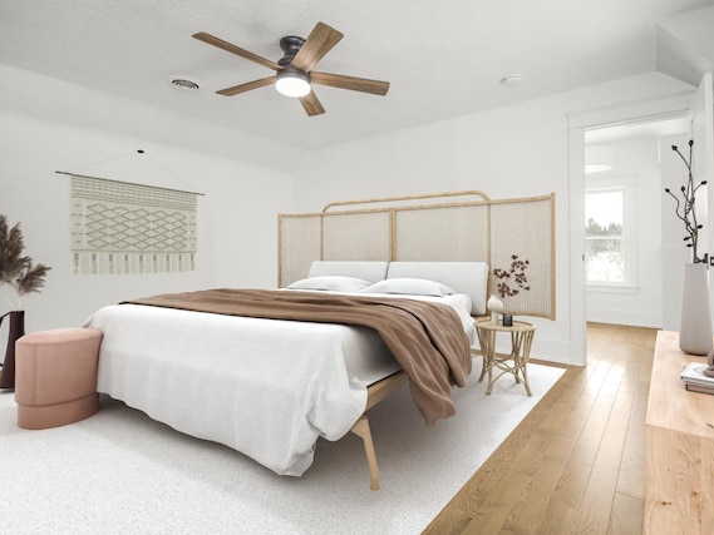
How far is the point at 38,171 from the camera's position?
379 cm

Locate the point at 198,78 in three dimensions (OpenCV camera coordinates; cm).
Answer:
(-139, -168, 357)

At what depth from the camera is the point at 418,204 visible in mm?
4774

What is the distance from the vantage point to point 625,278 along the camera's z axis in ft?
18.9

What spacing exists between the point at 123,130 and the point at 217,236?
154 centimetres

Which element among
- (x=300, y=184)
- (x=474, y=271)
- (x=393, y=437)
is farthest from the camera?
(x=300, y=184)

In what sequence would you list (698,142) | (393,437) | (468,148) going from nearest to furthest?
1. (393,437)
2. (698,142)
3. (468,148)

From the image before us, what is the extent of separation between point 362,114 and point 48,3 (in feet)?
8.96

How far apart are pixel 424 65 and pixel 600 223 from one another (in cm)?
436

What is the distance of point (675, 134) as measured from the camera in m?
4.21

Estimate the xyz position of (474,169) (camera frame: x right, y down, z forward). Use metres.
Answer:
(1.31, -1.08, 4.36)

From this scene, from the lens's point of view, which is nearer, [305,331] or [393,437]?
[305,331]

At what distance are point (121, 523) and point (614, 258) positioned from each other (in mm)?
6605

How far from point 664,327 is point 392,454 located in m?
3.82

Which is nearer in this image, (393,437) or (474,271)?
(393,437)

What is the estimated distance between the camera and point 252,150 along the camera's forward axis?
539 cm

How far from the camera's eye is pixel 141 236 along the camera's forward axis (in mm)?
4446

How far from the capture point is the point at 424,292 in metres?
3.47

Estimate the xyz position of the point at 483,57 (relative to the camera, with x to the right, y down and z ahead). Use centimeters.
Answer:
(101, -168, 314)

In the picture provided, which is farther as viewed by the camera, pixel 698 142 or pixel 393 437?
pixel 698 142

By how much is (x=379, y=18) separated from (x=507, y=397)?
2.76m

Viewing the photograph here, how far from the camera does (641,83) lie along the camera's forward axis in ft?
11.3

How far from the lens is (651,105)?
11.1ft
